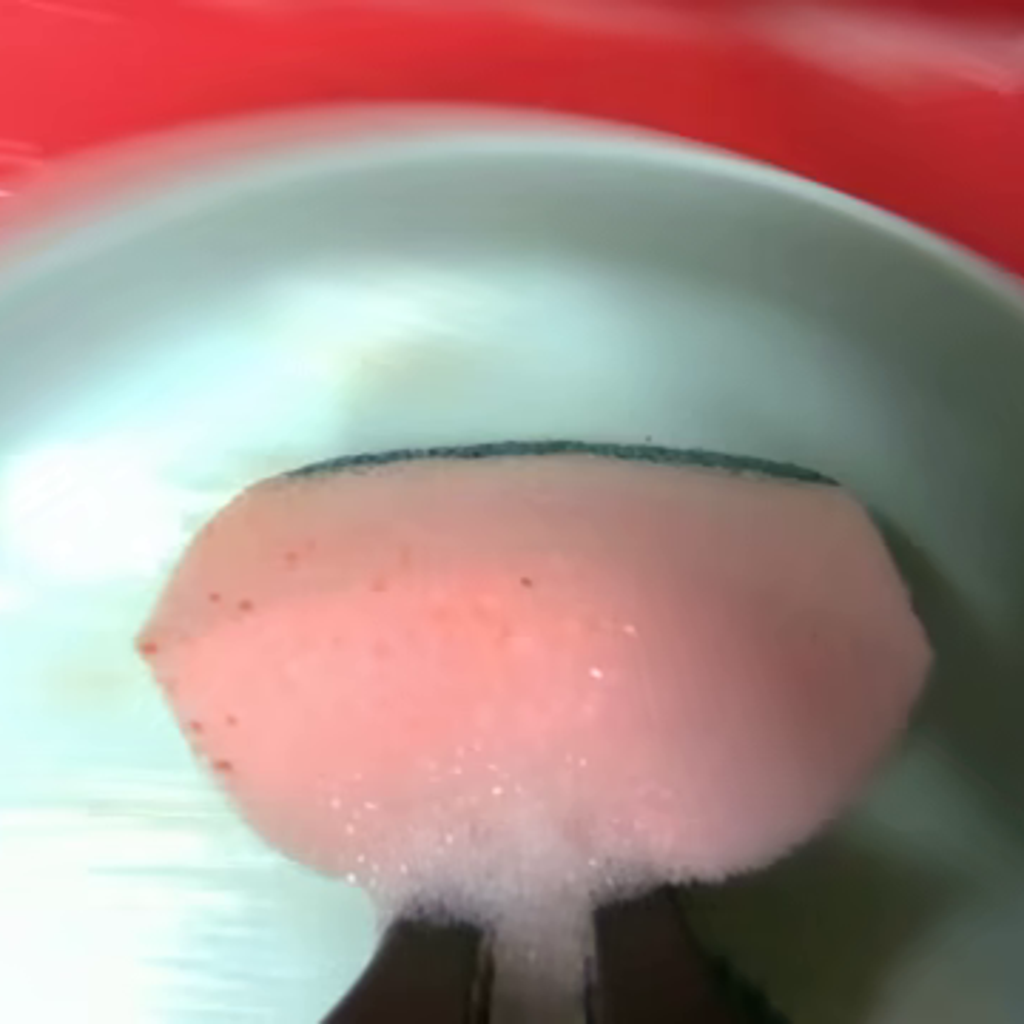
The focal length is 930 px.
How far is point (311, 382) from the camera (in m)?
0.093
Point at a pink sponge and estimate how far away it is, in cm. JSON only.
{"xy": [539, 669], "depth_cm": 8.3}
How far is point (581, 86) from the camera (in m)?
0.097
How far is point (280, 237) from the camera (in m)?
0.089
